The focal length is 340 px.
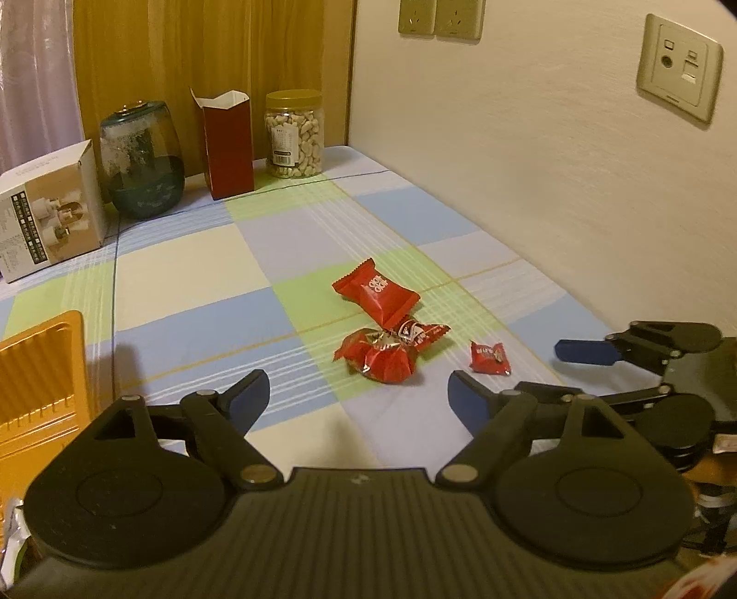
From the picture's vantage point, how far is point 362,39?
518 mm

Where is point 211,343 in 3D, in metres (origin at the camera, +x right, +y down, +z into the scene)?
(-0.126, 0.045, 0.276)

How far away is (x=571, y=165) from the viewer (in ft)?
0.99

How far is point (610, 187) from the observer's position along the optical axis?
0.890 ft

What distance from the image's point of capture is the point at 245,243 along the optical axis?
39.0 centimetres

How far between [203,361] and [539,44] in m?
0.47

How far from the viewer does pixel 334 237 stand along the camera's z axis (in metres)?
0.41

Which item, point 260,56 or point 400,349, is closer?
point 400,349

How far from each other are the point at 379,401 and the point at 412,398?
0.082 feet

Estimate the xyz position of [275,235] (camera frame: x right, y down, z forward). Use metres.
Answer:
(-0.100, -0.069, 0.407)

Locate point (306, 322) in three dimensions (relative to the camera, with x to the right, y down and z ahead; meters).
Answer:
(-0.046, 0.027, 0.304)

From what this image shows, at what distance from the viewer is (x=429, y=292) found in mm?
342

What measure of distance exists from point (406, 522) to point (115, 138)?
1.669ft

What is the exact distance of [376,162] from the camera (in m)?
0.60

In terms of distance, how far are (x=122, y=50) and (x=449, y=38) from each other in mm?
493

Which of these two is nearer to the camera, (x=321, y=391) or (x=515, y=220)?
(x=321, y=391)

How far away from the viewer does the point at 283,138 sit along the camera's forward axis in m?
0.49

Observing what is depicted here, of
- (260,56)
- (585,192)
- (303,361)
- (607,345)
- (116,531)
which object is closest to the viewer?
(116,531)

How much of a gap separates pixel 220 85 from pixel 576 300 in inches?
24.26

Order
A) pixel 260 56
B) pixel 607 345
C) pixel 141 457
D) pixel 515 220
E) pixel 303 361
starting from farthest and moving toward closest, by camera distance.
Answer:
pixel 260 56 → pixel 515 220 → pixel 303 361 → pixel 607 345 → pixel 141 457

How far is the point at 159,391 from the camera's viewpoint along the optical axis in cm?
23.5

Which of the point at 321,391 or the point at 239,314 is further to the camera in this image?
the point at 239,314

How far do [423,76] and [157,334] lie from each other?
0.49 metres
